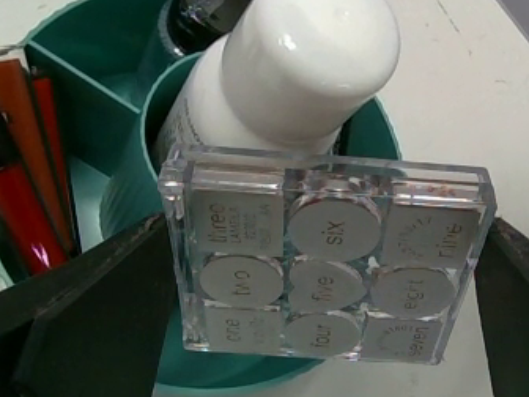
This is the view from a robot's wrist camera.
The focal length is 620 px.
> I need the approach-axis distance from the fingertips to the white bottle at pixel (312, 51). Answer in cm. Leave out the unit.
1.9
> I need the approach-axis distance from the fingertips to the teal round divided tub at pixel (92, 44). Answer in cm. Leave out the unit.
9.7
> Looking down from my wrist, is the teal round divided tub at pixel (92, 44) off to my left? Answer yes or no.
yes
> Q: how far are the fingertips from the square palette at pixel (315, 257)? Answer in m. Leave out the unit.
0.011
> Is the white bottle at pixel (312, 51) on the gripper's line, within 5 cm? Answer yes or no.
yes
